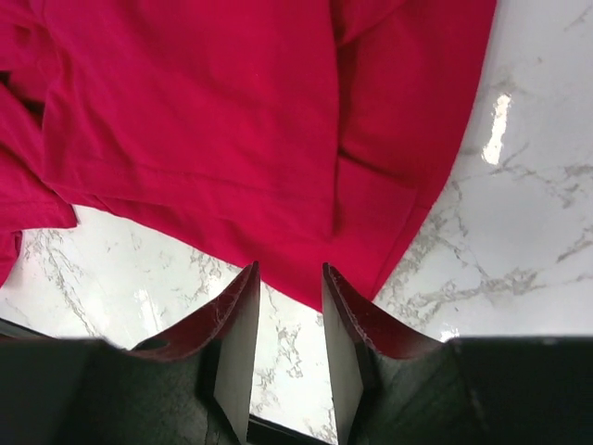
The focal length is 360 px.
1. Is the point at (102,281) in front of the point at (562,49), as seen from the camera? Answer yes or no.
No.
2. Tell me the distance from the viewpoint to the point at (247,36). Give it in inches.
5.8
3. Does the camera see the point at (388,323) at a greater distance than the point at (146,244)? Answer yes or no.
No.
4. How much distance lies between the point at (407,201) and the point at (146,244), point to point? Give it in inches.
6.9
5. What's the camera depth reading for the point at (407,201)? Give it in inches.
6.2
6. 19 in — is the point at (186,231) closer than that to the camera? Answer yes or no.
Yes.
